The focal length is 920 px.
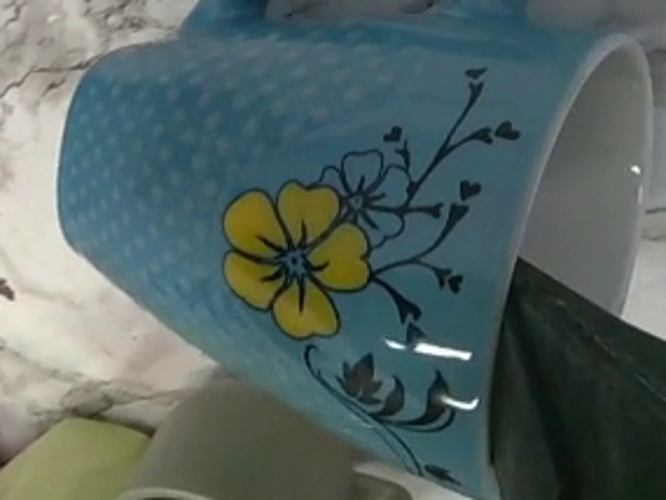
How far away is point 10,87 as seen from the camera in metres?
0.247

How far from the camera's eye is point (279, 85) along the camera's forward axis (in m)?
0.139

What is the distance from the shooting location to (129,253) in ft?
0.504

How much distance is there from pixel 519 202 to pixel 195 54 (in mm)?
65

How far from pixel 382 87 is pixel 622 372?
5.4cm

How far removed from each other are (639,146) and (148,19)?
0.117 m

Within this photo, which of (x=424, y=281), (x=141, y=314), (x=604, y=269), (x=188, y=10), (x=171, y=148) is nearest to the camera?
(x=424, y=281)

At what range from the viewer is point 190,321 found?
0.504 ft

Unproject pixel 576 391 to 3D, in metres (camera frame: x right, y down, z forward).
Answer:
(0.026, 0.015, 0.103)

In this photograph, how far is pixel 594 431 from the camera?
3.84 inches

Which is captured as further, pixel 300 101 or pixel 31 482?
pixel 31 482

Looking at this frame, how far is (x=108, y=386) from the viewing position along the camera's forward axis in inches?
12.79

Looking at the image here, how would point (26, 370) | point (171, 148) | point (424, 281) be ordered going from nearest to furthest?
point (424, 281) < point (171, 148) < point (26, 370)

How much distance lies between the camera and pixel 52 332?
315 millimetres

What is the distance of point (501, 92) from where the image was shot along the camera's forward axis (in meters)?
0.120

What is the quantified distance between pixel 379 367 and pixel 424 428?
1.0cm

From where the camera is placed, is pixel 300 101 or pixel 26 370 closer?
pixel 300 101

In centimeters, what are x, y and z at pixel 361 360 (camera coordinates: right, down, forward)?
(0.4, 1.5, 13.0)

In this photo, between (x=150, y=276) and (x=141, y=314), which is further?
(x=141, y=314)

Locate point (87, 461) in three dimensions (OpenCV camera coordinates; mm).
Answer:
(-84, 71, 314)

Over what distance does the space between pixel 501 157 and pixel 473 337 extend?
0.024 metres

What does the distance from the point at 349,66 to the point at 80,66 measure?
123mm

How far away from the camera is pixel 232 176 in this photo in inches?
5.44
